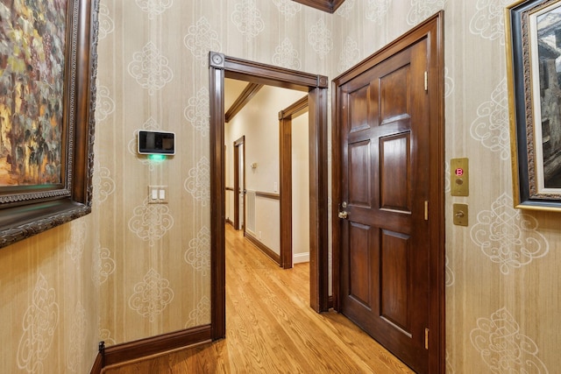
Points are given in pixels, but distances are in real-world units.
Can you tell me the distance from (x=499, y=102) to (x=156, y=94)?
194 cm

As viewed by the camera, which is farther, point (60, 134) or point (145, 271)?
point (145, 271)

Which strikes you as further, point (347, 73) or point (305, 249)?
point (305, 249)

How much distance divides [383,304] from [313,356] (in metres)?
0.61

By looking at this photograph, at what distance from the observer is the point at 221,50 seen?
1898 millimetres

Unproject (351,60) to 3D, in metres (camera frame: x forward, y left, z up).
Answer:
(2.08, -0.58, 1.04)

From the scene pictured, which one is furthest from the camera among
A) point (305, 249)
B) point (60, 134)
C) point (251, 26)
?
point (305, 249)

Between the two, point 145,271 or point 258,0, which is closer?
point 145,271

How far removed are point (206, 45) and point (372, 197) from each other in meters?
1.66

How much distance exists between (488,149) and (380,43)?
1065mm

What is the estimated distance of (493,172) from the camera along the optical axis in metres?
1.18

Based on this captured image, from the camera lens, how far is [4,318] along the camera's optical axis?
2.11 ft

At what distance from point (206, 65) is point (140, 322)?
1857 mm

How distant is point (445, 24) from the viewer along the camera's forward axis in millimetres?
1363

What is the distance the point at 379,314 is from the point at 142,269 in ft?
5.58

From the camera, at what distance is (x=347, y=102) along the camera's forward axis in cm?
215

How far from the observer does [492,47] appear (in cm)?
118

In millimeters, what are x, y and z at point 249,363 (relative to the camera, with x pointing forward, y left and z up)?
(1630, 201, -1143)

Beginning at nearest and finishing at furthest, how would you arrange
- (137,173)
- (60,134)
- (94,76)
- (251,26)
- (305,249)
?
1. (60,134)
2. (94,76)
3. (137,173)
4. (251,26)
5. (305,249)

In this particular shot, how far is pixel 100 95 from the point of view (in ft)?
5.18

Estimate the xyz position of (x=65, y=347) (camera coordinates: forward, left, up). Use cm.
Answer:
(104, 89, -66)

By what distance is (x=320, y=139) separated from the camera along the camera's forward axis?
223cm

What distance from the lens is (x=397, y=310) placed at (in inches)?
67.1
